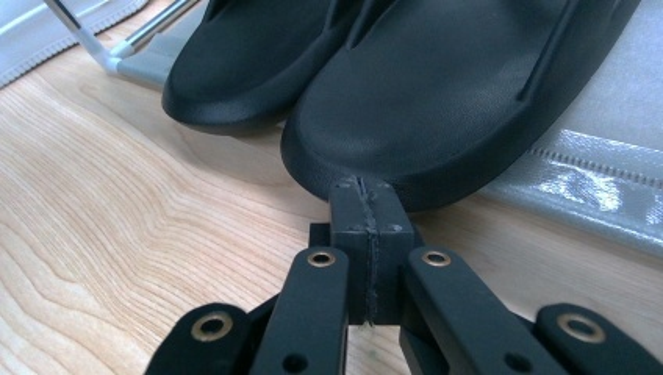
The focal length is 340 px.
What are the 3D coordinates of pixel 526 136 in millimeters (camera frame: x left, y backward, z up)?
(-69, -120, 18)

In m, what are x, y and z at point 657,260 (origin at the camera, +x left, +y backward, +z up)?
(-0.110, -0.114, -0.025)

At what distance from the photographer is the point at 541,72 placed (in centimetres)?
11.8

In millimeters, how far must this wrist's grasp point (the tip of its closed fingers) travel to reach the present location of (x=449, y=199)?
32

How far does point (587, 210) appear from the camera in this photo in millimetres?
121

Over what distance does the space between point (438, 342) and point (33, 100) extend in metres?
0.340

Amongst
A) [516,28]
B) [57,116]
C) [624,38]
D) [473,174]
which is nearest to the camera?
[473,174]

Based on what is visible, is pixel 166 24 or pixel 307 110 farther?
pixel 166 24

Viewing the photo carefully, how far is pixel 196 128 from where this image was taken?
0.530 feet

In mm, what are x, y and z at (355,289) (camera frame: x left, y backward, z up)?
(-6, -81, -24)

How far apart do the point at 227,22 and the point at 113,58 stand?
12.5 cm

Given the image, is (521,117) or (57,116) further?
(57,116)

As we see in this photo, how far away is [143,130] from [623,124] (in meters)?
0.251

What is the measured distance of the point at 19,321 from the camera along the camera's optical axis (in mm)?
153

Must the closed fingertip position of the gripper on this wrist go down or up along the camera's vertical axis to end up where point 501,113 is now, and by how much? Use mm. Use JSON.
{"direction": "up", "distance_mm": 32}

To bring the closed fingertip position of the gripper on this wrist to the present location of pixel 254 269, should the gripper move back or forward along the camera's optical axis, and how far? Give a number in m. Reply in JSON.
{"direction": "forward", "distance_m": 0.031}

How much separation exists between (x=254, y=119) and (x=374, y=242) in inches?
3.86

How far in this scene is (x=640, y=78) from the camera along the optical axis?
0.152 meters

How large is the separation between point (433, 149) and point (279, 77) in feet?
0.259

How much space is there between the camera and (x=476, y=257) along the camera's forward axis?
0.415 ft

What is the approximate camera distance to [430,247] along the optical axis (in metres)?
0.076

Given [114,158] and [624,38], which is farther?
[114,158]

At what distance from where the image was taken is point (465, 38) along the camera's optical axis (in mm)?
141

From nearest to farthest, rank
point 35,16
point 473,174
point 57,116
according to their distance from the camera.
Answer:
point 473,174 < point 57,116 < point 35,16

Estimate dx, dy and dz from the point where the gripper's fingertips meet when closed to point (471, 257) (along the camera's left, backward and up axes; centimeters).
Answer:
(-4.4, -1.4, -2.0)

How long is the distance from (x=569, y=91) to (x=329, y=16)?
0.108 metres

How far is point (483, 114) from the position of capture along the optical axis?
11.6 cm
